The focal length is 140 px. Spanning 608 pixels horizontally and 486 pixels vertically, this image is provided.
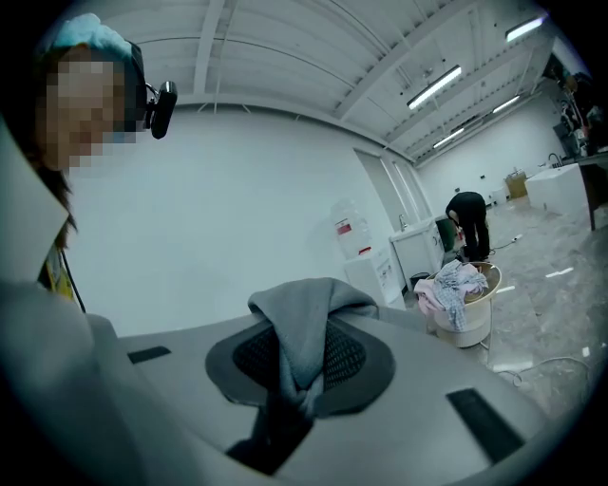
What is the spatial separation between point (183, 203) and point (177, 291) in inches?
21.33

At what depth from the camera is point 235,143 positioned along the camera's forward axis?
1052 mm

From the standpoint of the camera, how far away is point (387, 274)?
3.290ft

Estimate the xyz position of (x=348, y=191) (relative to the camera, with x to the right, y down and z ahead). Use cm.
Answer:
(47.0, -53.9, 157.7)

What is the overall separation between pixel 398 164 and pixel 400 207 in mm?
1629

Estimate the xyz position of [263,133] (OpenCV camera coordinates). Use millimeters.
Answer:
(-440, -1065, 1244)

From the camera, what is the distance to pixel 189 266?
2.239ft

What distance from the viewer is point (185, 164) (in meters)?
0.804

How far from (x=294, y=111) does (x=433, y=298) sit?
2260mm

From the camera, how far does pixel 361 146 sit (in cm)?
232.1

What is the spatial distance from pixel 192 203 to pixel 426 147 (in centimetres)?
560.1

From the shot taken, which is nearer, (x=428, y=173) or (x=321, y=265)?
(x=321, y=265)

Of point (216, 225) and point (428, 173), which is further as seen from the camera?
point (428, 173)

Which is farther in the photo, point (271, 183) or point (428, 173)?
point (428, 173)

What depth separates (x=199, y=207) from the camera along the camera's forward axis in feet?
2.614

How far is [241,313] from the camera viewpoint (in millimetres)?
745

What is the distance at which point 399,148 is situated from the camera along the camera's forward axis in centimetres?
328.7

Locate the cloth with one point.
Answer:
[304, 324]
